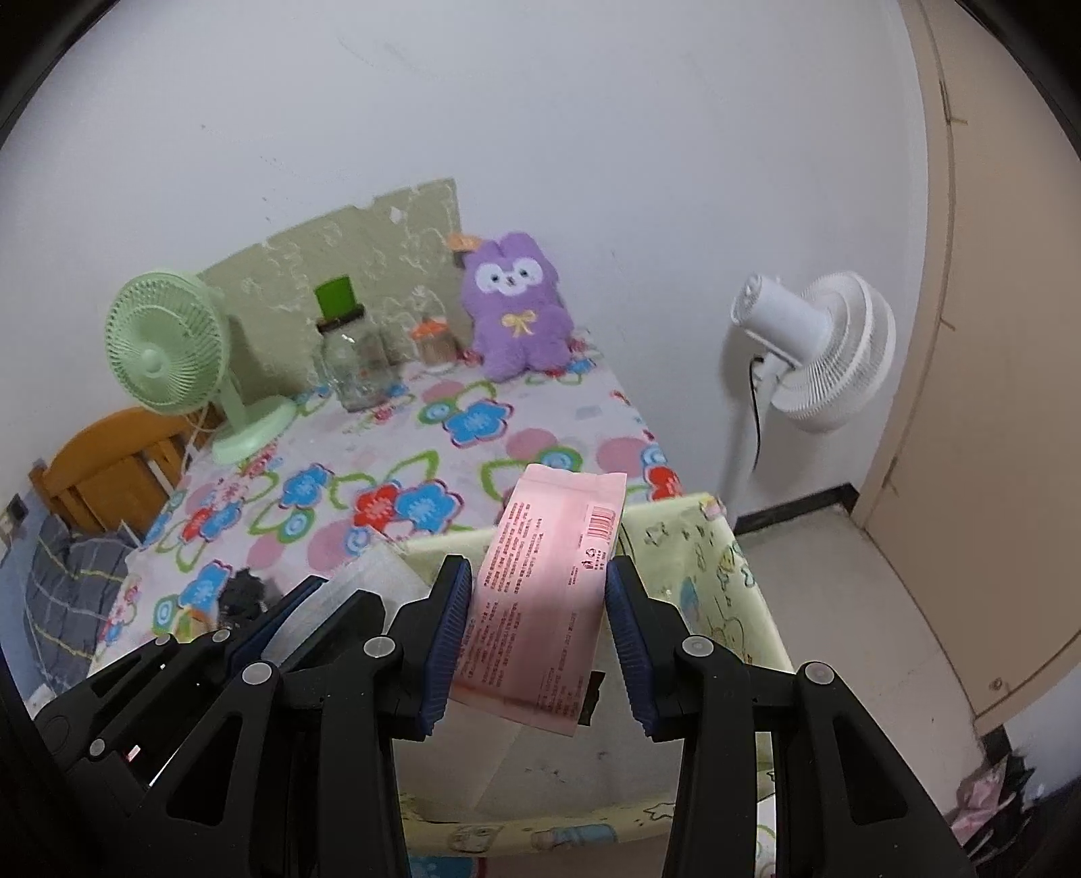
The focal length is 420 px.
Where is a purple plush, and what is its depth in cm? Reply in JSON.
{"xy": [523, 324], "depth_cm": 51.8}
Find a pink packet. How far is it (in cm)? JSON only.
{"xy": [538, 586], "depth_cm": 11.4}
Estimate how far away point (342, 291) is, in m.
0.463
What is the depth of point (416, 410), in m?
0.524
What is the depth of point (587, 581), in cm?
11.5
